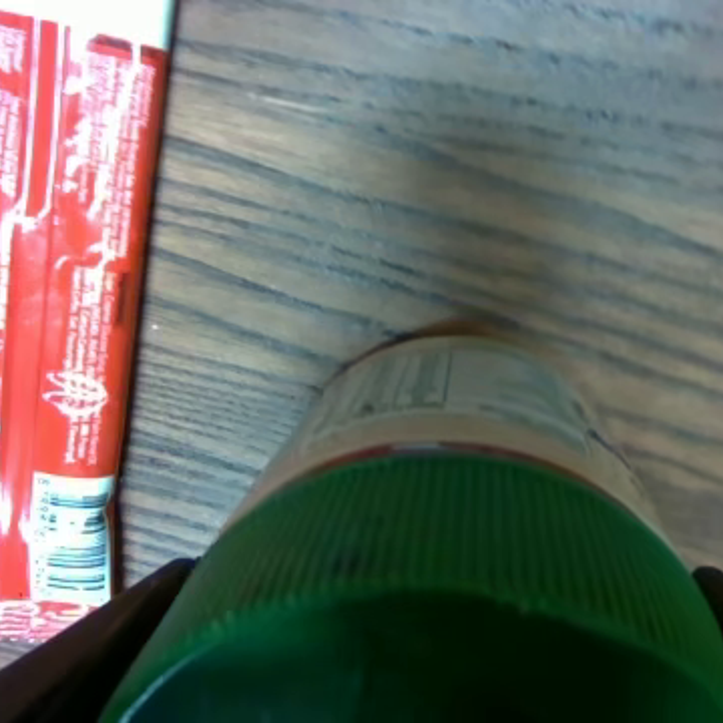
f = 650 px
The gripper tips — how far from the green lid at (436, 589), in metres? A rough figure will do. 0.04
